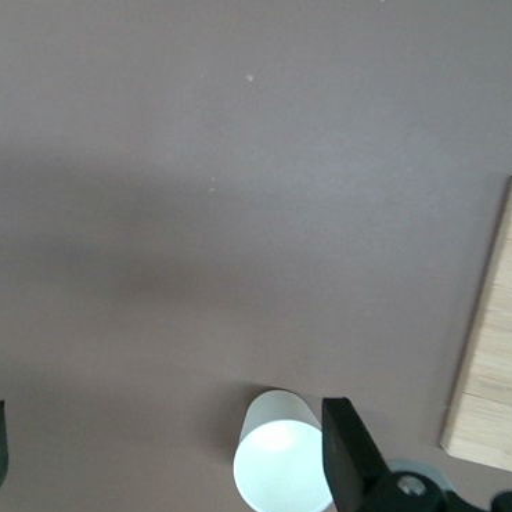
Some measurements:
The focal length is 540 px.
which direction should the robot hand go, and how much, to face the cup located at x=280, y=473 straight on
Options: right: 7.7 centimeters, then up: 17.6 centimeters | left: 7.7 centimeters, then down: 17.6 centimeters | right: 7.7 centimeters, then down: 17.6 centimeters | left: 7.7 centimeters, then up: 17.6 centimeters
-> right: 7.7 centimeters, then down: 17.6 centimeters
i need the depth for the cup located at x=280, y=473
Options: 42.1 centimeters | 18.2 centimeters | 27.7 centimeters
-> 42.1 centimeters
